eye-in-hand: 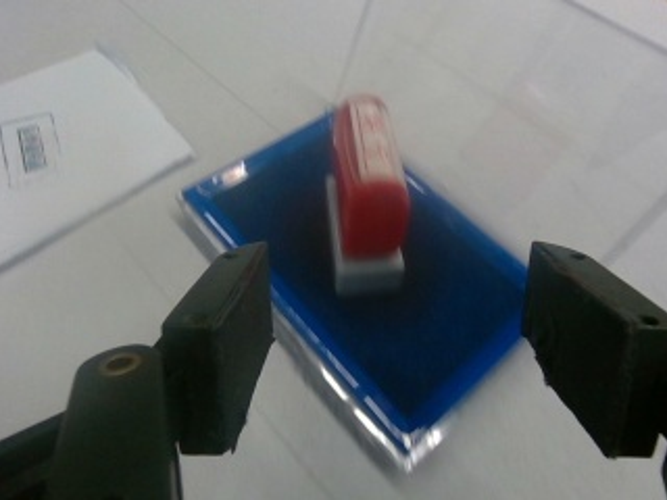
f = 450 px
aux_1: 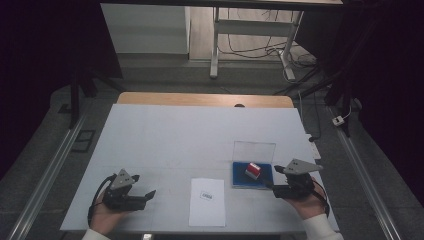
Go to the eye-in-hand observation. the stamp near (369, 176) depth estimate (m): 0.128
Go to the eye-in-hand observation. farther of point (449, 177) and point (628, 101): point (628, 101)
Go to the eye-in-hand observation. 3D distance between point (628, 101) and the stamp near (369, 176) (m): 0.213
